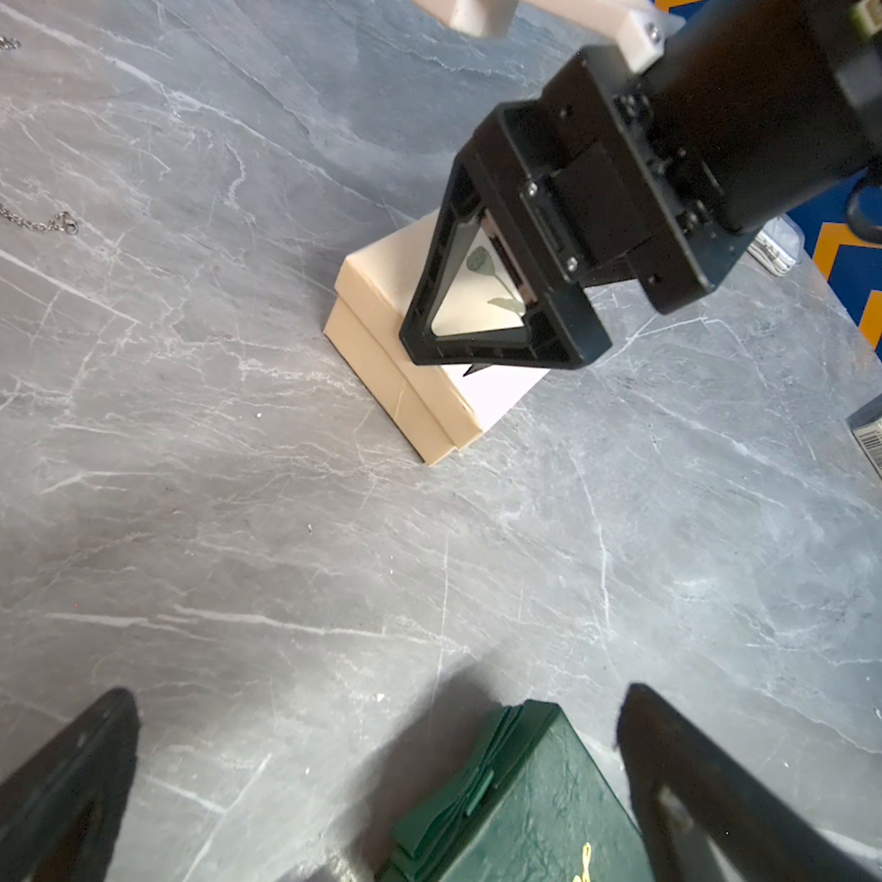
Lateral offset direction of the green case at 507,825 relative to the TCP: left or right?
Right

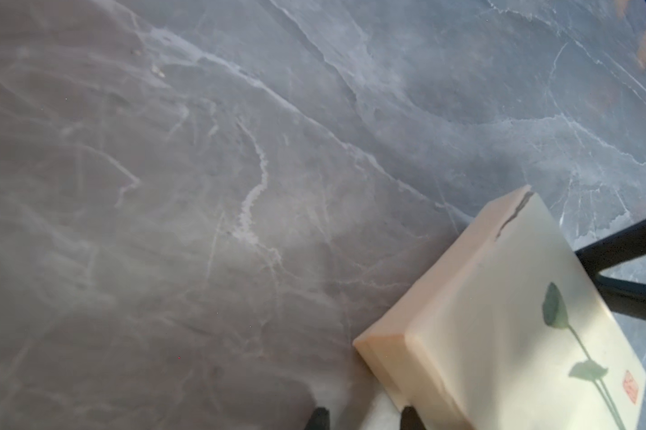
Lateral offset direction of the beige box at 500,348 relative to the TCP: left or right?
Right

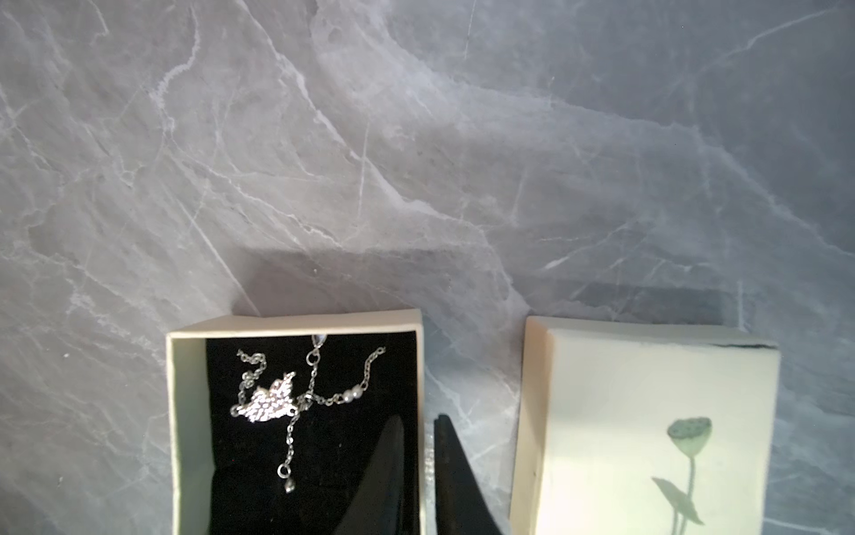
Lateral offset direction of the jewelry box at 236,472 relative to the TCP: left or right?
Left

